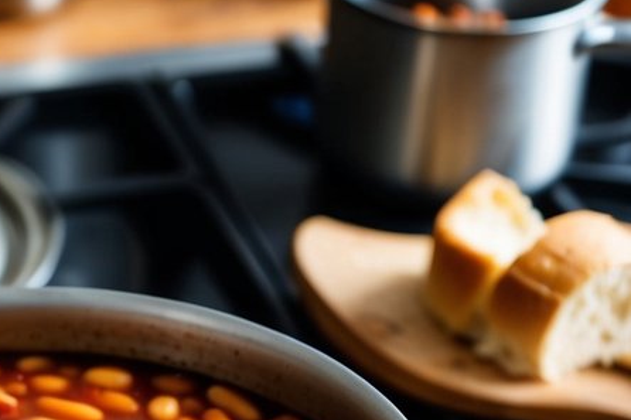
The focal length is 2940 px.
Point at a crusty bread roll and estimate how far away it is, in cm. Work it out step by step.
Pixel: (477, 248)
Edges: (442, 324), (508, 178)
Size in pixels = √((508 − 442)² + (324 − 178)²) = 160 px
True size ≈ 7.2 cm
Depth = focal length × true size ÷ size in pixels = 2940 × 7.2 ÷ 160 = 132.3 cm
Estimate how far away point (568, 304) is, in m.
1.288
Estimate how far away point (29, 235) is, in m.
1.382
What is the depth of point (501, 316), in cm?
130.6
